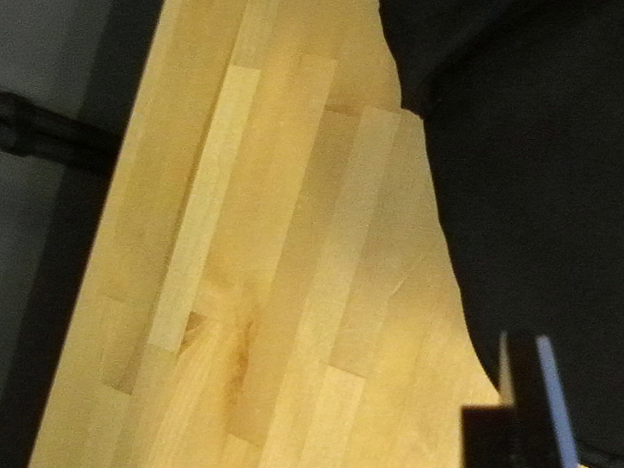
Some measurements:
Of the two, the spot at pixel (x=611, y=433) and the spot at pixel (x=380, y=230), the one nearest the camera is the spot at pixel (x=611, y=433).
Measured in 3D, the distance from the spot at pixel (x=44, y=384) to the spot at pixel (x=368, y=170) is 44.0 centimeters.
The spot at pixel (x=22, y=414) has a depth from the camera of 84.6 centimeters.
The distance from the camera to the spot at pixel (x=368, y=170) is 56.1 centimeters.
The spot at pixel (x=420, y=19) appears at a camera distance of 44.4 centimeters.
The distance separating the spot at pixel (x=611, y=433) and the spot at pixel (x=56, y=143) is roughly 59.2 centimeters.
